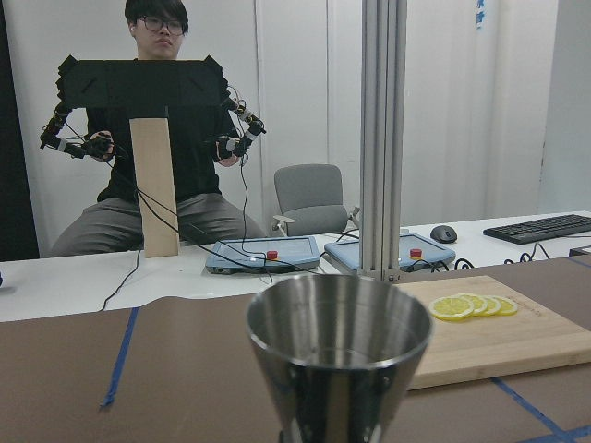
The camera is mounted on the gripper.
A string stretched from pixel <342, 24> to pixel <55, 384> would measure 250 cm.
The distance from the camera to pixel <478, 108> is 264 cm.
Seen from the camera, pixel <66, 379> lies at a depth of 48 cm.
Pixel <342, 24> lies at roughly 251 cm from the camera.
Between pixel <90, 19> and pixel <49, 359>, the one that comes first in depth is pixel <49, 359>.
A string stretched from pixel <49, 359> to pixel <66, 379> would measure 6 cm.
